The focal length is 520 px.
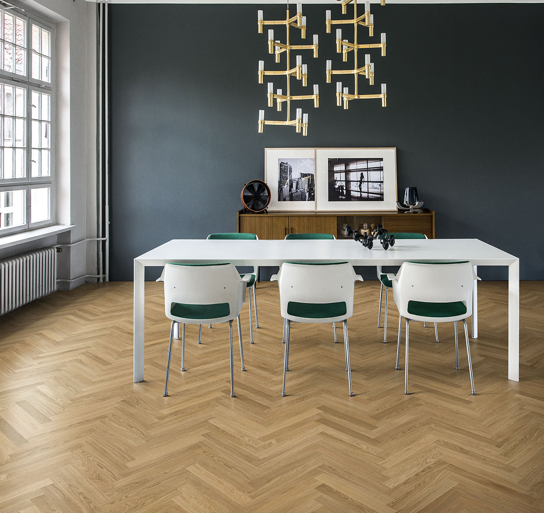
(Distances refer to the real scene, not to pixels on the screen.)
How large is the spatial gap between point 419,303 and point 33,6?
212 inches

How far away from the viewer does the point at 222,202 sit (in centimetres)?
723

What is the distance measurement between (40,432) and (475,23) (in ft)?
23.3

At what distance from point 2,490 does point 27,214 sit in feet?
14.0

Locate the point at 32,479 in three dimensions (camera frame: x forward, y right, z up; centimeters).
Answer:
(242, -112, -104)

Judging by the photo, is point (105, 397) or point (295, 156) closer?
point (105, 397)

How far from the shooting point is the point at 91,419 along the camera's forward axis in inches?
120

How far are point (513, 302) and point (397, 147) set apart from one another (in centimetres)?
402

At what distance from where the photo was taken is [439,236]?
725 centimetres

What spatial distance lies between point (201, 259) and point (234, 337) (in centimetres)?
121

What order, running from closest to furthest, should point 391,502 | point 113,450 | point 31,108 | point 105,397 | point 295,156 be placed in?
point 391,502 < point 113,450 < point 105,397 < point 31,108 < point 295,156

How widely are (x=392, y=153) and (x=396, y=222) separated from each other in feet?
3.39

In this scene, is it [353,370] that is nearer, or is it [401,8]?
[353,370]

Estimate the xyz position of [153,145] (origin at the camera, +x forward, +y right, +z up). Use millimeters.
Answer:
(7137, -1641, 1529)

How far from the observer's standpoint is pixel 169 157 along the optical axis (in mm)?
7156

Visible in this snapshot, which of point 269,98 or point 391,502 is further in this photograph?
point 269,98

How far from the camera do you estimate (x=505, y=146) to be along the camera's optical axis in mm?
7117

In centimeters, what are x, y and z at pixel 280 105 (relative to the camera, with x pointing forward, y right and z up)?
(440, 7, 128)

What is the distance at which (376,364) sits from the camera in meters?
3.99

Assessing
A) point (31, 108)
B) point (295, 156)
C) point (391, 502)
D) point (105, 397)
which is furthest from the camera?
point (295, 156)

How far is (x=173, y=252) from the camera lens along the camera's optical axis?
157 inches

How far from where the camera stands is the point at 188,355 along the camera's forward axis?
4176mm

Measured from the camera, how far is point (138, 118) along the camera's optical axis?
7.10m
